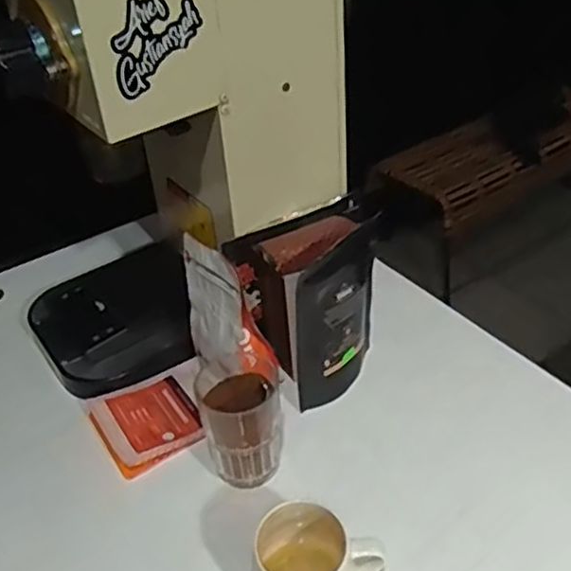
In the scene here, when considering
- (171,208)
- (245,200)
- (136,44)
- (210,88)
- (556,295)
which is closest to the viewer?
(136,44)

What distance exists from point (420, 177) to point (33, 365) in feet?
5.13

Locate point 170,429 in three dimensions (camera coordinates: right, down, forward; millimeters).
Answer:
(-124, 155, 743)

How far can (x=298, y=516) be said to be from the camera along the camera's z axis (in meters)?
0.60

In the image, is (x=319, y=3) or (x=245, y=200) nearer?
(x=319, y=3)

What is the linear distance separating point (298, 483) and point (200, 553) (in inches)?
4.41

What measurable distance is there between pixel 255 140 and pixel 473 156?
1714 mm

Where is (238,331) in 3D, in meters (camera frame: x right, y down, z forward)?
(-0.051, 0.050, 0.736)

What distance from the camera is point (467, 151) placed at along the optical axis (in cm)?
229.5

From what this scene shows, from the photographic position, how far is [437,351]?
2.793ft

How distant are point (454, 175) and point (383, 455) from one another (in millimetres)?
1685

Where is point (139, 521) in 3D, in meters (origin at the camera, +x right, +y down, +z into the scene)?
(-0.141, 0.227, 0.671)

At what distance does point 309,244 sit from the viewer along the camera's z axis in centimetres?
71.5

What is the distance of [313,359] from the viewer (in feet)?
2.37

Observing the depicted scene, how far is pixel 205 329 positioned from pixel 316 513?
0.24 m

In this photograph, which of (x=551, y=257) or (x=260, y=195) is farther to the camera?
(x=551, y=257)

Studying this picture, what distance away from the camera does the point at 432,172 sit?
219.0cm

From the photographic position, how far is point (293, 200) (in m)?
0.81

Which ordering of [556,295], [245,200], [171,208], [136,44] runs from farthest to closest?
[556,295], [171,208], [245,200], [136,44]

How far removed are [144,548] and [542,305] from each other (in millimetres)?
1889

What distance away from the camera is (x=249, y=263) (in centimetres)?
79.1

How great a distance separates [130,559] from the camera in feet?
2.12

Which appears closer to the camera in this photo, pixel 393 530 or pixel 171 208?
pixel 393 530
